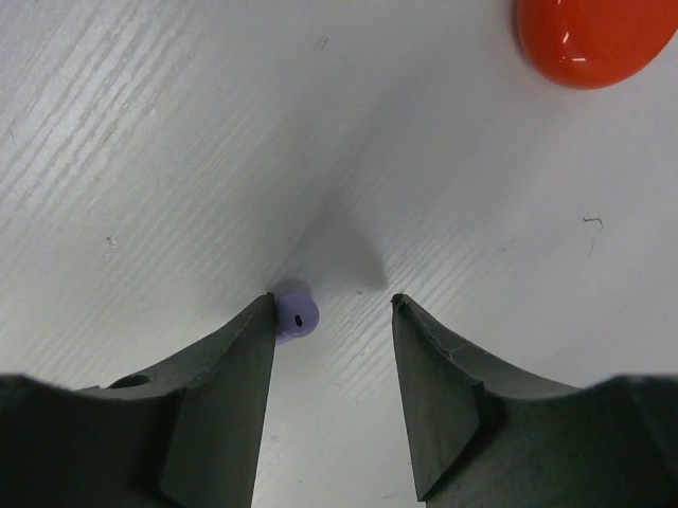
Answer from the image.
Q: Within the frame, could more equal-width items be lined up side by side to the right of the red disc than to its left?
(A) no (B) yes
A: A
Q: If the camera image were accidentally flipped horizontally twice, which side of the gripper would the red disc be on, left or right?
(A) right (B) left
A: A
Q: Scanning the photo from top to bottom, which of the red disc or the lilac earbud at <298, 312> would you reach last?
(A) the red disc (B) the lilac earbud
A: B
